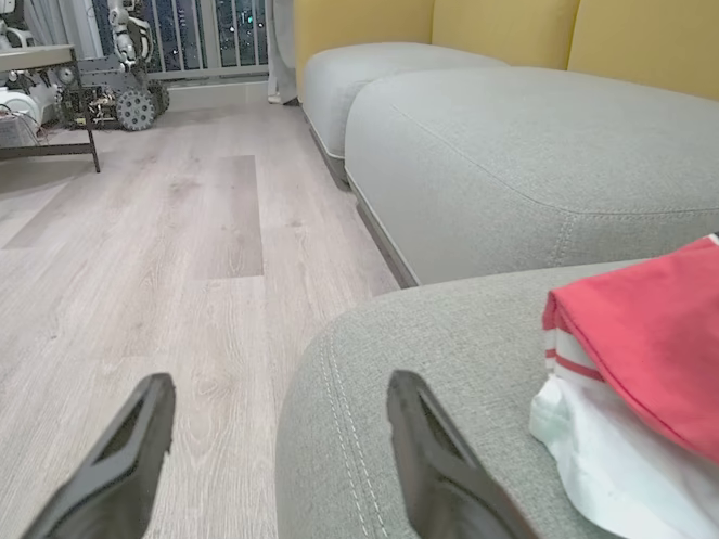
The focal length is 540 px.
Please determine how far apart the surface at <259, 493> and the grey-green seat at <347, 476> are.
They're about 0.45 m apart.
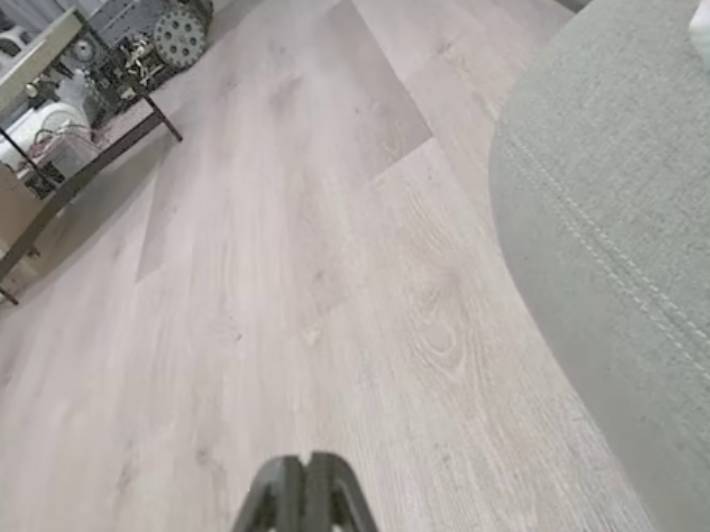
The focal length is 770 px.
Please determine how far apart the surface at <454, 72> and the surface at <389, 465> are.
They're about 0.87 m apart.
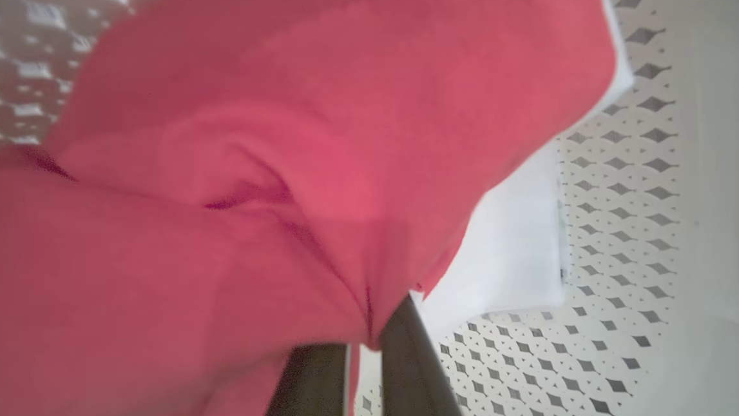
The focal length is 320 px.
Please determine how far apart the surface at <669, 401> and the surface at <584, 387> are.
They're about 0.04 m apart.
